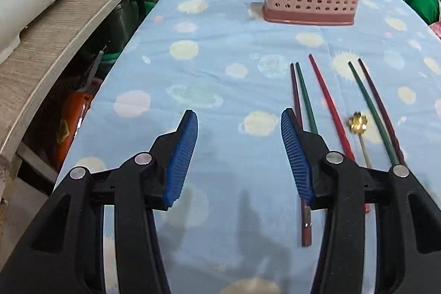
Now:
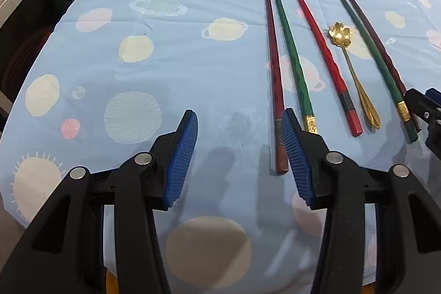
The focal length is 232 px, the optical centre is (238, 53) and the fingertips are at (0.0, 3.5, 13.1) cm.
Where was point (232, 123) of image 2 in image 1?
[269, 210]
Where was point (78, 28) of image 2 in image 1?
[117, 111]
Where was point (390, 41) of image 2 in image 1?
[401, 120]
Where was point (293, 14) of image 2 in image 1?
[317, 104]
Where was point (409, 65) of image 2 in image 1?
[415, 142]
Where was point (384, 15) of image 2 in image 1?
[396, 92]
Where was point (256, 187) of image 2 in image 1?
[288, 255]
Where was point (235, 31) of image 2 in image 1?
[268, 125]
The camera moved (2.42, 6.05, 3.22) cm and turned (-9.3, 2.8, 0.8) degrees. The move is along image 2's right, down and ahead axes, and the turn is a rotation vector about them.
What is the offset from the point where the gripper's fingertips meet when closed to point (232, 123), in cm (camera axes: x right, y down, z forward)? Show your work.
In image 1: (269, 210)
Lens distortion: too large to triangulate
Depth ≈ 16.3 cm
Right of the camera ≈ -0.4 cm
Down from the camera ≈ 5.1 cm
Offset = (right, down, depth) − fingertips = (-0.4, 5.1, 16.3) − (0.0, 3.5, 13.1) = (-0.4, 1.6, 3.2) cm
Between the fingers? no
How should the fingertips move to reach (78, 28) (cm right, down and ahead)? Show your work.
In image 1: (117, 111)
Lens distortion: too large to triangulate
Depth ≈ 21.9 cm
Right of the camera ≈ -18.4 cm
Down from the camera ≈ -2.9 cm
Offset = (right, down, depth) − fingertips = (-18.4, -2.9, 21.9) − (0.0, 3.5, 13.1) = (-18.4, -6.4, 8.8) cm
Between the fingers? no
